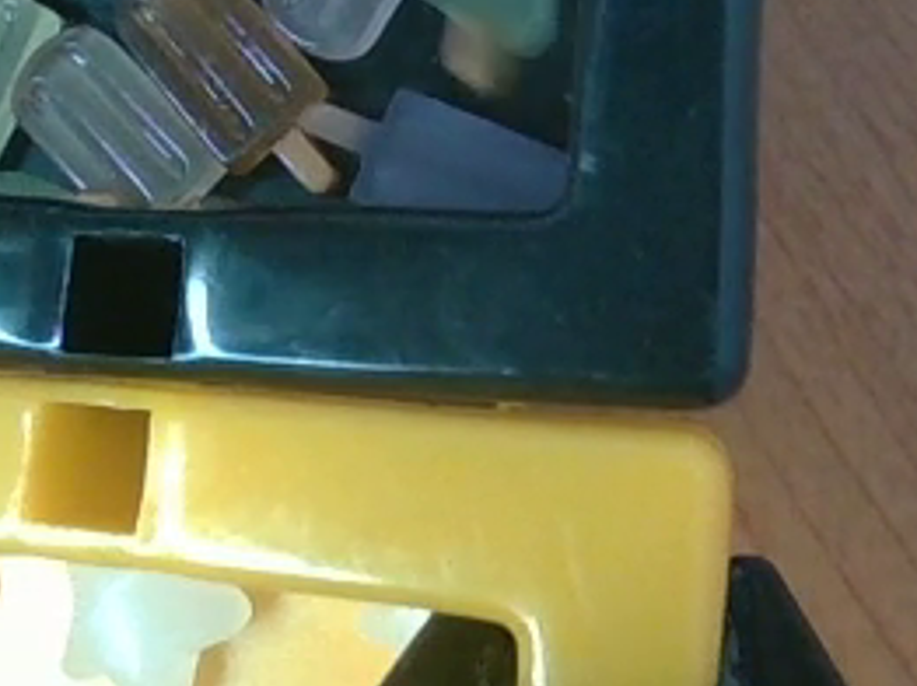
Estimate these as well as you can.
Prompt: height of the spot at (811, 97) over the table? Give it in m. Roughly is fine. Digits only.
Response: 0.00

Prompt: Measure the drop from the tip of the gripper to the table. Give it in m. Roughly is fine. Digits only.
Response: 0.05

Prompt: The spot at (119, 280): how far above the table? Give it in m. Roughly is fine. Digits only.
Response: 0.08

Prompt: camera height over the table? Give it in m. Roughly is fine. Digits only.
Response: 0.15

